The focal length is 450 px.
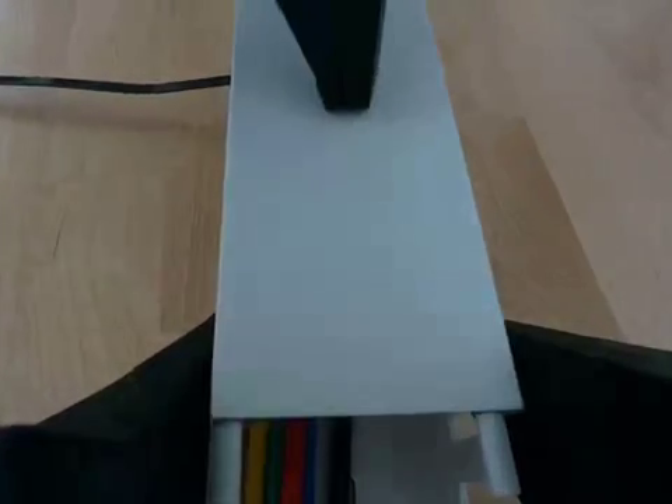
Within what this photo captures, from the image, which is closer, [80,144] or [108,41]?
[80,144]

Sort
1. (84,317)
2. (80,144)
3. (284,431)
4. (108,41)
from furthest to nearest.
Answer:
1. (108,41)
2. (80,144)
3. (84,317)
4. (284,431)

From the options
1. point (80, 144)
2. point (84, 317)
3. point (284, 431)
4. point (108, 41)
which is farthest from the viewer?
point (108, 41)

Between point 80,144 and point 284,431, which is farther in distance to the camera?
point 80,144

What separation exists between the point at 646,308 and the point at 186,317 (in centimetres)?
12.9

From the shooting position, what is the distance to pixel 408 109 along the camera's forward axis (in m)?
0.106

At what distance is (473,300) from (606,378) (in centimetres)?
2.6

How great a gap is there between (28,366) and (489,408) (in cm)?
11.4

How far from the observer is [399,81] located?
4.33 inches

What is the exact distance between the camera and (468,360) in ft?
0.261

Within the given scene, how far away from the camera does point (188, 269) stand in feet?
0.428

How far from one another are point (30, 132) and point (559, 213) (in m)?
0.179

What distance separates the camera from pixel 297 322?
0.080 metres

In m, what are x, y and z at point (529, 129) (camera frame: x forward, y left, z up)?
(0.161, -0.067, 0.042)

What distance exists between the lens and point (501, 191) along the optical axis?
149 mm

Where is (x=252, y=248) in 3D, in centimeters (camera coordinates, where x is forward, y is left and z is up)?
(8.6, 1.6, 0.1)

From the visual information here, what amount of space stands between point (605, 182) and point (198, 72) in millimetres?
147

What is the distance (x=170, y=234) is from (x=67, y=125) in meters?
0.062

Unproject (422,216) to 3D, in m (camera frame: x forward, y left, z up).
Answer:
(0.092, -0.017, 0.007)

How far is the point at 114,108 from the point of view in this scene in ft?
0.519

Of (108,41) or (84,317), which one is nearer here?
(84,317)

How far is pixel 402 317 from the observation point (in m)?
0.082

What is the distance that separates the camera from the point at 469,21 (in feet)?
0.613
